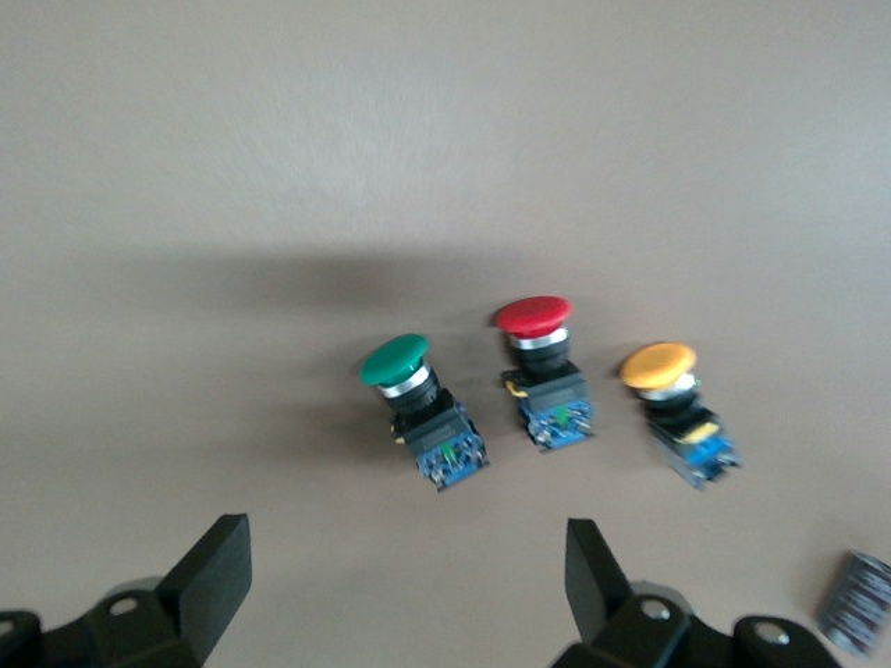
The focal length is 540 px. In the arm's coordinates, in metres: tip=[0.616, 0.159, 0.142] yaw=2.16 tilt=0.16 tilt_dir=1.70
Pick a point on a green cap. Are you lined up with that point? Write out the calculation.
Green cap: pixel (391, 365)
Where the gripper would land: (393, 411)
Gap right in the picture ≈ -0.001 m
Gap up in the picture ≈ 0.026 m
Picture right, in the arm's axes = (cos(yaw), sin(yaw)) = (cos(2.16), sin(2.16)) = (-0.556, 0.831)
Picture up, in the arm's axes = (-sin(yaw), cos(yaw)) = (-0.831, -0.556)
Move = gap right · picture right + gap up · picture up = -0.001 · (-0.556, 0.831) + 0.026 · (-0.831, -0.556) = (-0.021, -0.015) m
Goal = tip + move = (0.616, 0.159) + (-0.021, -0.015) = (0.595, 0.144) m
Length of the move = √((-0.021)² + (-0.015)²) = 0.026 m
Lined up (within 0.02 m)? 0.026 ≥ 0.02, so no
